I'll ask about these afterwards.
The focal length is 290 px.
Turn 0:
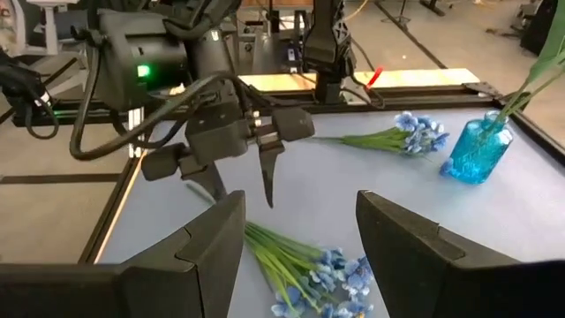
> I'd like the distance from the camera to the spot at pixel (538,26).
~2.78 metres
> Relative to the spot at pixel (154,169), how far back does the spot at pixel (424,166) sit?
~0.19 metres
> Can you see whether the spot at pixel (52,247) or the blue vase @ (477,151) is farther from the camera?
the spot at pixel (52,247)
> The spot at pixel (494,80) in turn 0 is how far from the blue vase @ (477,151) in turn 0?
~2.60 metres
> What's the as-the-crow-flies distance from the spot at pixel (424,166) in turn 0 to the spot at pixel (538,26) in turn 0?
~3.47 metres
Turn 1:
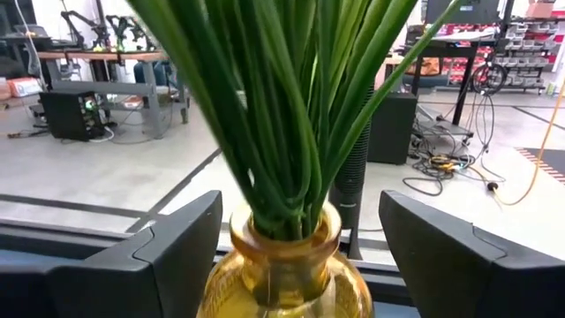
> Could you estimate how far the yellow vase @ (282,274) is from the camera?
~0.09 metres
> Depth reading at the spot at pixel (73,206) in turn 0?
~1.45 metres
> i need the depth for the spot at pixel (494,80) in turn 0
~2.43 metres
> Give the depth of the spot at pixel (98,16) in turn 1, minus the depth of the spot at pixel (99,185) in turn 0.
1.56 metres
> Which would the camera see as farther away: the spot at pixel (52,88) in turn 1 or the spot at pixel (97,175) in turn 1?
the spot at pixel (52,88) in turn 1
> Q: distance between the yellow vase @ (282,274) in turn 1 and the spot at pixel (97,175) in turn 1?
~2.46 metres
